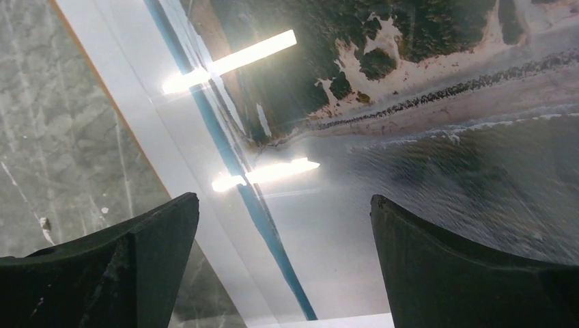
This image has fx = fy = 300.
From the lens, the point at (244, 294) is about 0.23 meters away.
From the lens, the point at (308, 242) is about 0.20 meters away.
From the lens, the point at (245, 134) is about 0.18 meters away.
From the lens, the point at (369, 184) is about 0.17 meters away.
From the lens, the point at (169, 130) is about 0.19 meters away.
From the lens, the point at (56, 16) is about 0.18 meters away.
